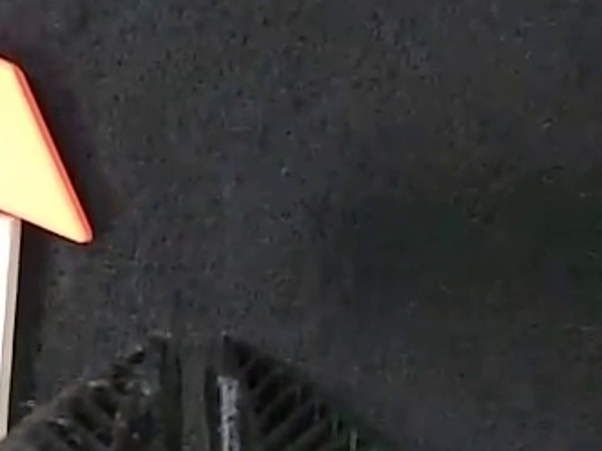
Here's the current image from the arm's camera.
Q1. Which is farther out, pixel (267, 366) or pixel (91, 11)?
A: pixel (267, 366)
B: pixel (91, 11)
A1. B

Q2. Where along the depth axis is pixel (75, 133), counting from the camera?
A: 15.7 cm
B: 7.8 cm
A2. A

Q3. Which lies at the greater depth: pixel (95, 439) or pixel (31, 142)?
A: pixel (31, 142)
B: pixel (95, 439)
A3. A

Q4. Estimate how far from the lens pixel (379, 424) is.
A: 17.4 cm
B: 121.9 cm
C: 63.7 cm
D: 33.2 cm
A4. A

Q5. Find the distance between pixel (91, 11) and pixel (267, 366).
A: 5.2 cm
B: 11.2 cm
C: 16.5 cm
D: 7.6 cm
A5. D

Q6. Find the depth of pixel (403, 408).
A: 11.7 cm
B: 17.3 cm
C: 25.7 cm
D: 38.2 cm
A6. B

